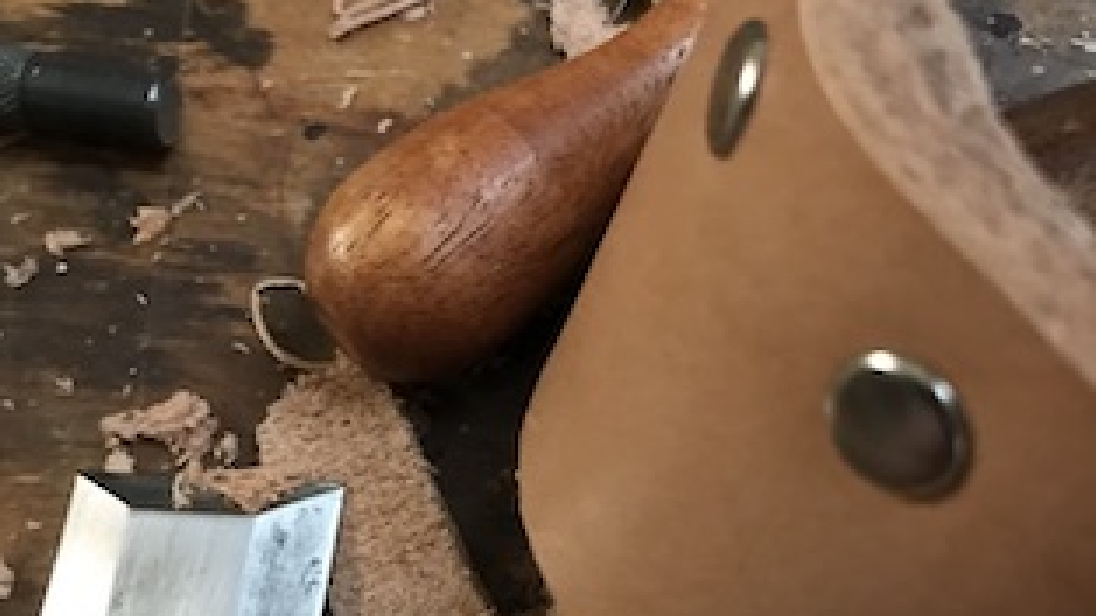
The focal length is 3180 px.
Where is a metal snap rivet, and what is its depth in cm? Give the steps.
Location: (901, 425)
Edge pixels: (842, 369), (957, 484)
Apparent size = sqrt((957 - 842)^2 + (484 - 369)^2) = 163 px
True size ≈ 1.3 cm
Distance = focal length * true size / apparent size = 3180 * 1.3 / 163 = 25.4 cm
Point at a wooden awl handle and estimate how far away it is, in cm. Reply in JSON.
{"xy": [516, 180], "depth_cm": 32.0}
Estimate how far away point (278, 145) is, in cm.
35.4
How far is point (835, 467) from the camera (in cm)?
25.6
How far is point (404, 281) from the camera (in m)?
0.317
